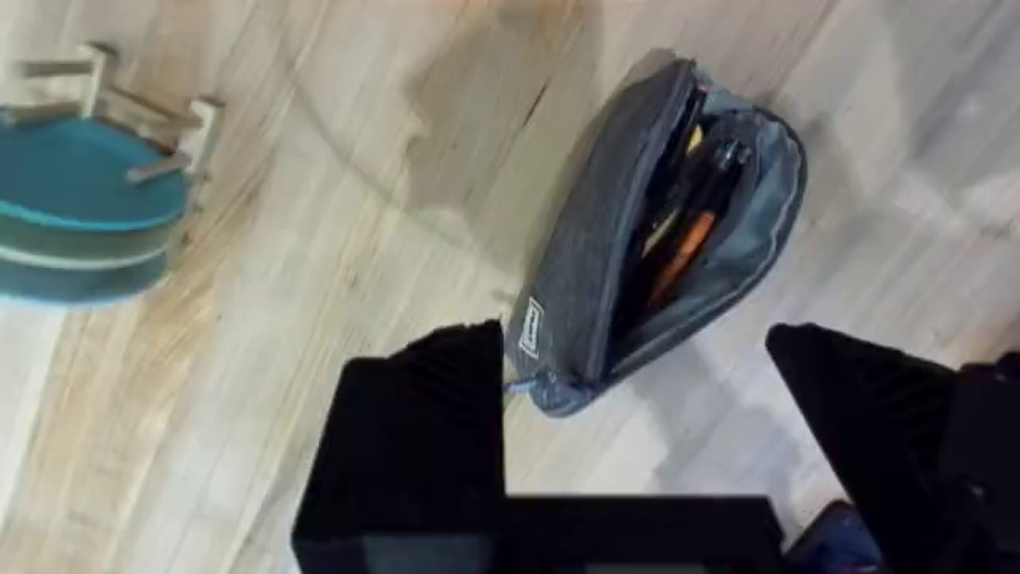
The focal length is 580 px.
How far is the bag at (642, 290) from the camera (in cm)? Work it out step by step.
Real size ~ 19.9 cm
Edges: (591, 403), (733, 96)
Apparent size = sqrt((733 - 591)**2 + (403 - 96)**2) = 338 px
Distance from the camera = focal length * real size / apparent size = 580 * 19.9 / 338 = 34.1 cm
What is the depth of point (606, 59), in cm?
36.3
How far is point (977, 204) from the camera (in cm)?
40.3
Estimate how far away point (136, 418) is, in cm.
44.9
